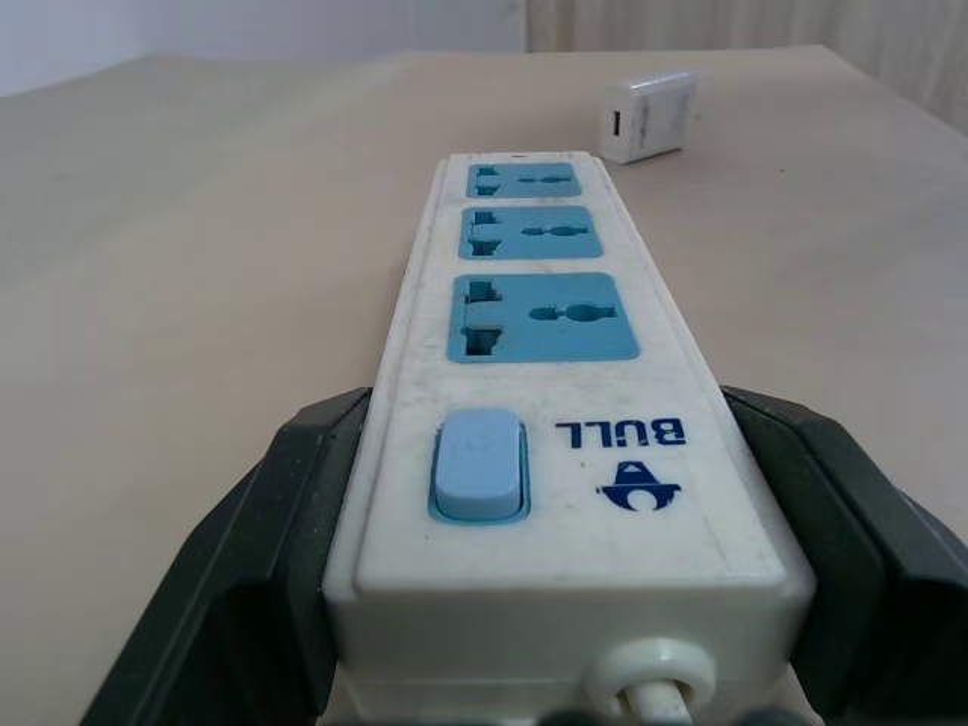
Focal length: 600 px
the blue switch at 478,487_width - 12 millimetres
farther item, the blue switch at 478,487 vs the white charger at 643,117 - the white charger
